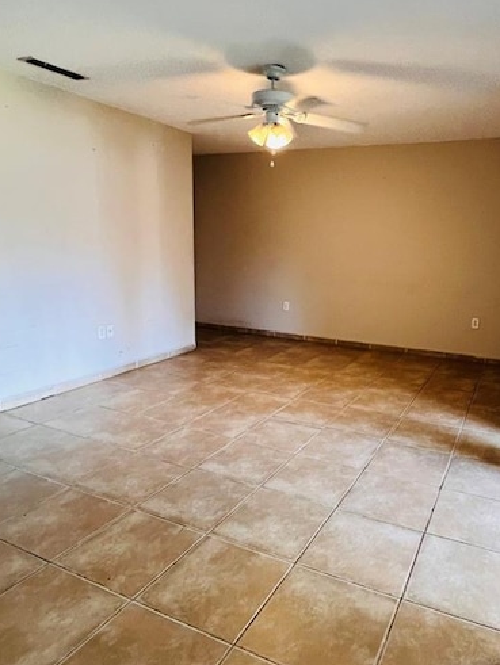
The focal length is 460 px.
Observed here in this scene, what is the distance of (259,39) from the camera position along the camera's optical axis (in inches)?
102

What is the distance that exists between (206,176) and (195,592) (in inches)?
227

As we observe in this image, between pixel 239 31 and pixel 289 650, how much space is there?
2.86 meters

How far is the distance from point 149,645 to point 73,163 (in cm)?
365

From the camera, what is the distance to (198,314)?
7178 millimetres

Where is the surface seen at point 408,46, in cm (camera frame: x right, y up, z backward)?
(90, 161, -251)

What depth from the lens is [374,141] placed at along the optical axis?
5.07 meters

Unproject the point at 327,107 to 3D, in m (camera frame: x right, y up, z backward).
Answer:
(0.67, 1.88, -3.83)

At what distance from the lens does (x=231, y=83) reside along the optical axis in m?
3.41

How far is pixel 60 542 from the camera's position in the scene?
2.24 meters

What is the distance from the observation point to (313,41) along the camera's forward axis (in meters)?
2.54

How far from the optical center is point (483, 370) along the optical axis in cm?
478

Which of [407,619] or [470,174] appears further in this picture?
[470,174]

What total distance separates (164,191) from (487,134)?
339 centimetres

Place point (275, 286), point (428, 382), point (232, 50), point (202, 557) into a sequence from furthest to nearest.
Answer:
1. point (275, 286)
2. point (428, 382)
3. point (232, 50)
4. point (202, 557)

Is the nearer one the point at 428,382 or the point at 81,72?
the point at 81,72

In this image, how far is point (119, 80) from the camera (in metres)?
3.56

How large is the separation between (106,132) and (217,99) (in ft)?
3.61

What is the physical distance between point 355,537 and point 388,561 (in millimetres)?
208

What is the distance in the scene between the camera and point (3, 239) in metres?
3.72

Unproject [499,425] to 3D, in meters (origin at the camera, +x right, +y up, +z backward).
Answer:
(1.93, -0.72, -3.33)

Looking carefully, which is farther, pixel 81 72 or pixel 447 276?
pixel 447 276

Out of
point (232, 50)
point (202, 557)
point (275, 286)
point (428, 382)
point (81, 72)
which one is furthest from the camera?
point (275, 286)
